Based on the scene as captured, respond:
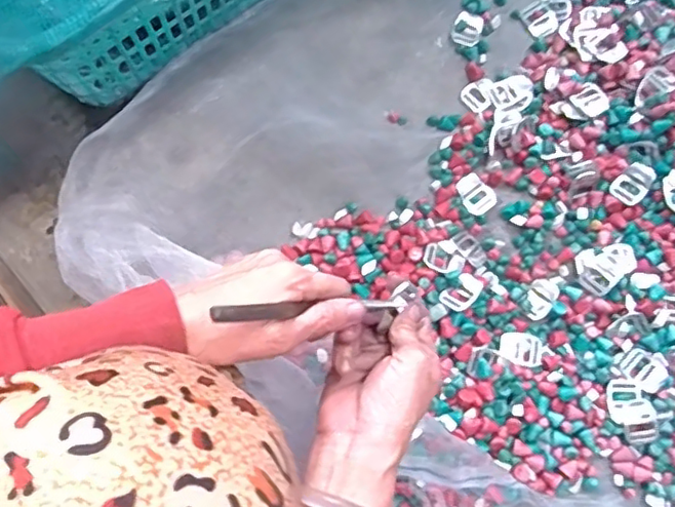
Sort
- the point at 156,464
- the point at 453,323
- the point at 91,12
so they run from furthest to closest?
the point at 453,323 > the point at 91,12 > the point at 156,464

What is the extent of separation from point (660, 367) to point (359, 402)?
0.341m

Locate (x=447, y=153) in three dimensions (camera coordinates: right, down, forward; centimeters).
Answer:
(11.1, -10.1, 62.3)

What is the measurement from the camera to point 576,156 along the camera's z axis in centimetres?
61.1

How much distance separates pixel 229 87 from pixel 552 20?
13.70 inches

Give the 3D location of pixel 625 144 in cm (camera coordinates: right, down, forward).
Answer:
(27.9, -10.6, 59.7)

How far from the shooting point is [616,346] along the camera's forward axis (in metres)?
0.575

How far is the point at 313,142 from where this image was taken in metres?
0.587

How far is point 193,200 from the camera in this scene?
1.974ft

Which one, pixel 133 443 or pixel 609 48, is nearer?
pixel 133 443

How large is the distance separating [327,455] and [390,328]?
0.093 m

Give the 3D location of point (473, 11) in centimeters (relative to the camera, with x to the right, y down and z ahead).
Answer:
(14.5, -25.8, 65.7)

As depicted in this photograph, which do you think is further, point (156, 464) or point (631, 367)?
point (631, 367)

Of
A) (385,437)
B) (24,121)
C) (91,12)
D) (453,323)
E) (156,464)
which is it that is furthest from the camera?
(24,121)

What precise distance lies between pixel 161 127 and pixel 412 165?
0.253 meters

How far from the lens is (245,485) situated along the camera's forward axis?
150 mm

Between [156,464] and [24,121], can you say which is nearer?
[156,464]

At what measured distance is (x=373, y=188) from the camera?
1.971ft

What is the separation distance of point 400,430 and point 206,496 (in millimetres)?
233

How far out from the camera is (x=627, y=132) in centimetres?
59.6

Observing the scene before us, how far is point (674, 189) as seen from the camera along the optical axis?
573 mm

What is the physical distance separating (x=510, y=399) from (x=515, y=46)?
0.366 meters

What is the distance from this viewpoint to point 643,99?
58.9 centimetres
